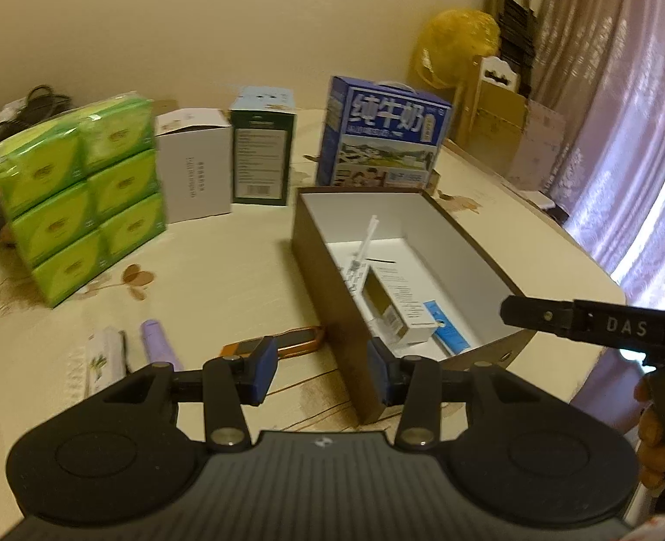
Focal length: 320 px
Camera distance of the green box at (x=263, y=149)?
a: 58cm
b: 27cm
a: 58cm
Checking: how far is the blue milk carton at (x=382, y=141) from my camera right now?
a: 159cm
b: 56cm
c: 113cm
d: 80cm
b: 56cm
Which is closer to the camera if you compare the purple tube at (x=158, y=341) and the spot at pixel (x=457, y=29)?
a: the spot at pixel (x=457, y=29)
b: the purple tube at (x=158, y=341)
b: the purple tube at (x=158, y=341)
quick q: the white box at (x=195, y=167) under 21cm from the cam?
a: Yes
b: No
b: No
So how far away from us is the white packet at (x=104, y=358) in this picture?
a: 16cm
b: 29cm
b: 29cm
What's the camera's distance to the blue packet at (x=447, y=328)?
a: 78cm
b: 47cm
b: 47cm
Quick one: depth of the white carton at (x=397, y=302)?
a: 44cm
b: 23cm
c: 12cm
a: 44cm
